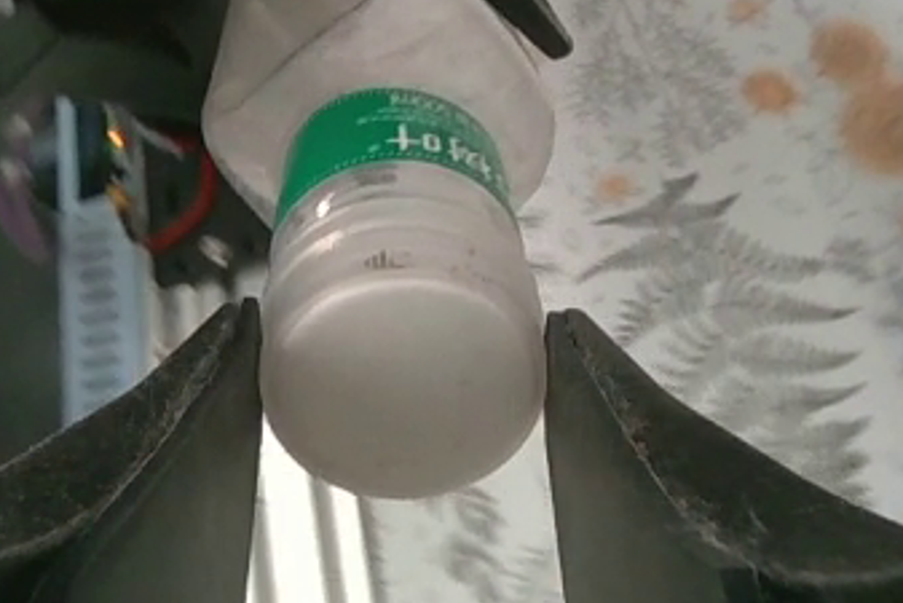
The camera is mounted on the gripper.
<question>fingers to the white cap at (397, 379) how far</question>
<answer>0.4 inches from the fingertips.</answer>
